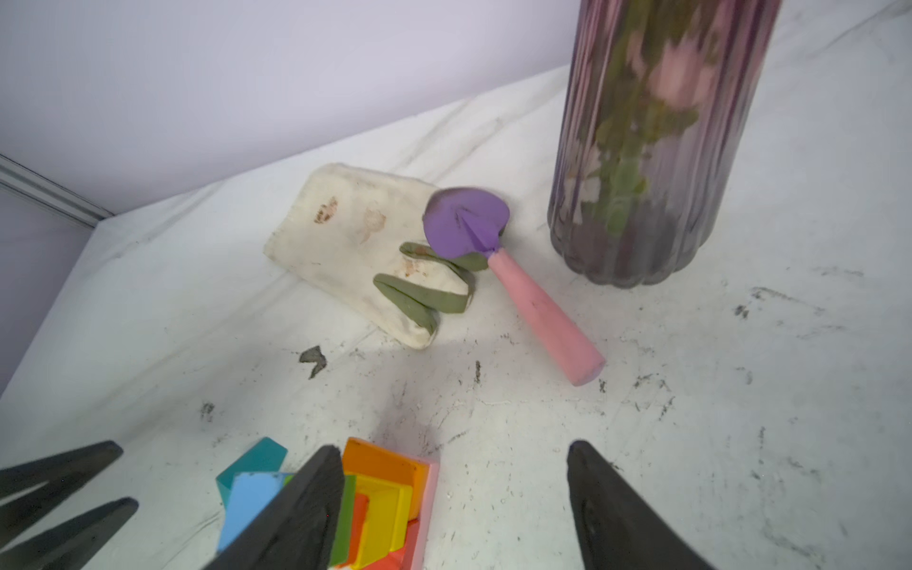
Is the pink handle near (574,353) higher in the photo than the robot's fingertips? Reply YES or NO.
YES.
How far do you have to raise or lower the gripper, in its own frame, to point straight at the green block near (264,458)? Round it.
Down by 6 inches.
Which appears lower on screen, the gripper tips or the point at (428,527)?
The point at (428,527).
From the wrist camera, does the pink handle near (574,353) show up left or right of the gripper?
Right.
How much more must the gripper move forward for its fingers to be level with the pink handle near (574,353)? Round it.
4 inches.
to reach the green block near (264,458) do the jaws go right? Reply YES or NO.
NO.
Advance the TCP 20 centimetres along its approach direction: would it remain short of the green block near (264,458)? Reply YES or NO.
NO.
